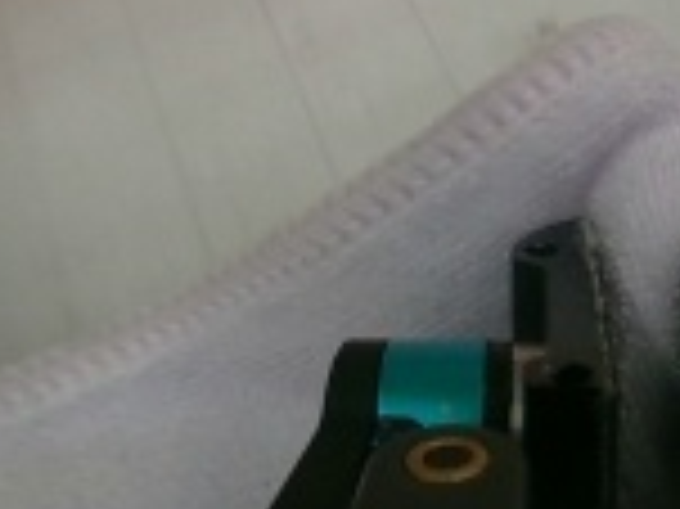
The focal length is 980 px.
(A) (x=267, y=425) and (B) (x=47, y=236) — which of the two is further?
(B) (x=47, y=236)

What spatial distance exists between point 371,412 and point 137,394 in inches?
1.92

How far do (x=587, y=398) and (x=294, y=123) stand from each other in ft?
0.341

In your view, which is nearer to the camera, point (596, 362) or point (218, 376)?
point (596, 362)

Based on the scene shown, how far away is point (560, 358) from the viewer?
0.077m

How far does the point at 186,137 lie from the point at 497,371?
0.104 meters

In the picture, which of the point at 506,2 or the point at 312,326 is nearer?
the point at 312,326

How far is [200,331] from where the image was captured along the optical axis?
0.123 m

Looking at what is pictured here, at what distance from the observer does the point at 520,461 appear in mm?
67

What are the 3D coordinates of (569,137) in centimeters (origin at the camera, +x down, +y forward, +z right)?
(-1.4, 11.1, 2.7)

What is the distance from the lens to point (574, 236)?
103 millimetres

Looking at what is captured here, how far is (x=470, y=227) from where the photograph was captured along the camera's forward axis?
115mm

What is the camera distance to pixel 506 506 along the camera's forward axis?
0.063 m

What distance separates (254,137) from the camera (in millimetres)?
170

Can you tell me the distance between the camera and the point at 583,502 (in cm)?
7.4

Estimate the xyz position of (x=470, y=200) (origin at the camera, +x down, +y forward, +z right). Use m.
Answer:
(-0.006, 0.113, 0.015)

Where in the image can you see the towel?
(330, 340)
